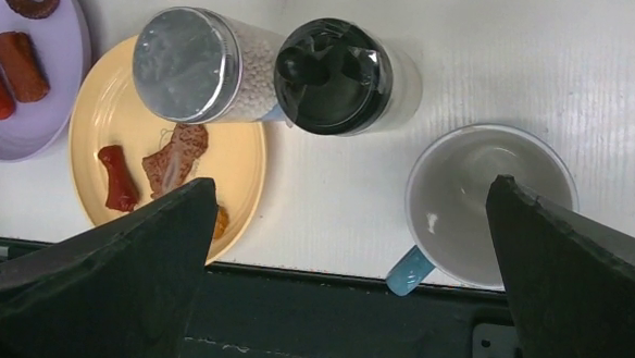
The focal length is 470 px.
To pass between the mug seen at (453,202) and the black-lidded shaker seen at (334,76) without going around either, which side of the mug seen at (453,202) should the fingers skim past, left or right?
Left.
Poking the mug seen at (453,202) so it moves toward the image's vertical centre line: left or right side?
Right.
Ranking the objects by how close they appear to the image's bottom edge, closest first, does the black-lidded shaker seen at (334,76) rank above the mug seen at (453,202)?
No.
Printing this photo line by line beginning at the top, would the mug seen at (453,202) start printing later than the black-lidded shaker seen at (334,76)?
Yes.
